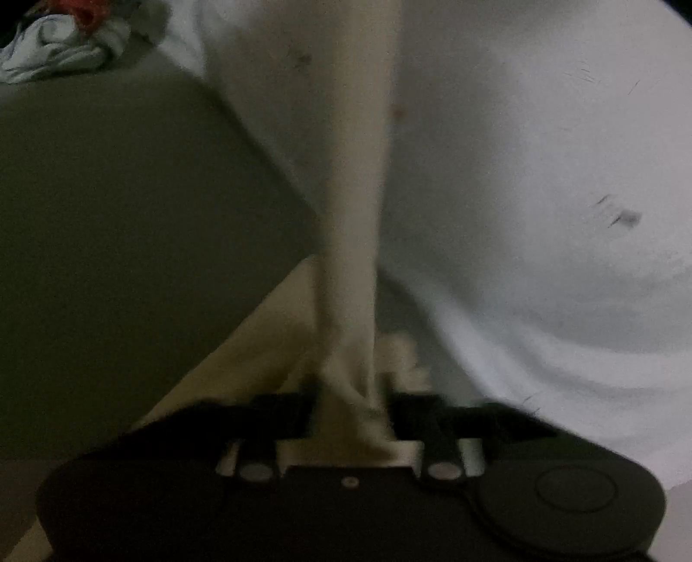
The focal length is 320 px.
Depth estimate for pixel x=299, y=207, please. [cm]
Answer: It's about 36.8 centimeters away.
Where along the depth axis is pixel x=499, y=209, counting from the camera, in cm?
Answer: About 31.6 centimeters from the camera.
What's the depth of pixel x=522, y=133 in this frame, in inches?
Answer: Roughly 10.3 inches from the viewpoint.
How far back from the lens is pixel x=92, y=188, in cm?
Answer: Maybe 18.1 centimeters.
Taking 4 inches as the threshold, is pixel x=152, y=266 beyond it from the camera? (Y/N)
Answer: Y.
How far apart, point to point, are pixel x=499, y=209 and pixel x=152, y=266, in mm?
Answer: 331 millimeters or so.
